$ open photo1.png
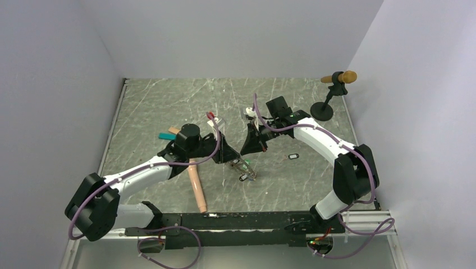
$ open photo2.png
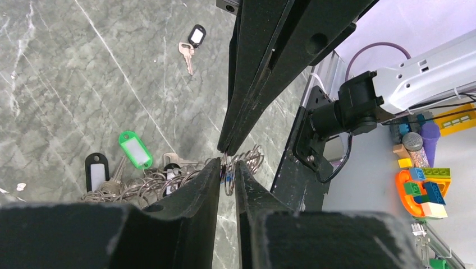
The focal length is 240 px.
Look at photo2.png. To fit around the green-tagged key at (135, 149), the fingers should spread 0.023 m.
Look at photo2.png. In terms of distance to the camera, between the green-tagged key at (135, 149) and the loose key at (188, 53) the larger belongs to the loose key.
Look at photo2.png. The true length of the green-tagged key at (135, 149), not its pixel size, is 0.050 m.
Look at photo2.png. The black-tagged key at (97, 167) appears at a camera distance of 0.248 m.
